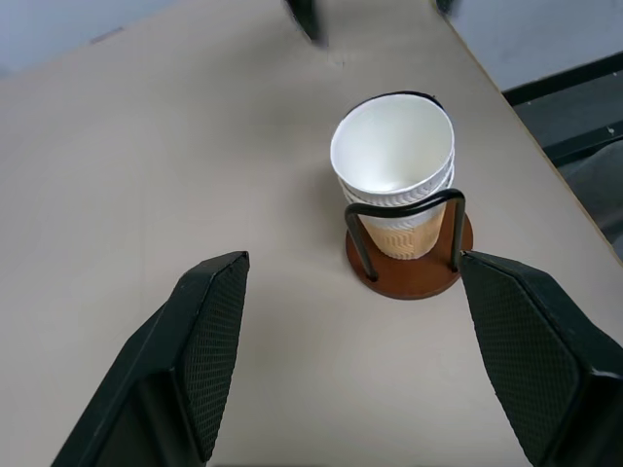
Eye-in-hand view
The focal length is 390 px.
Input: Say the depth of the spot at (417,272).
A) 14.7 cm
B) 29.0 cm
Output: B)
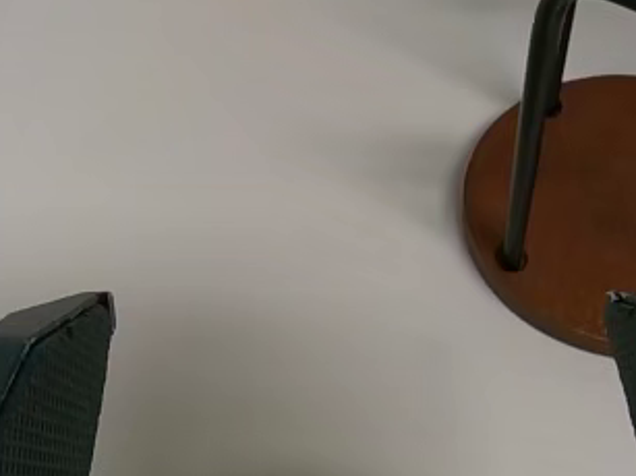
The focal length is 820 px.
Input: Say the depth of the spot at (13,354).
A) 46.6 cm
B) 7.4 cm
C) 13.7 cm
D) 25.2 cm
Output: B)
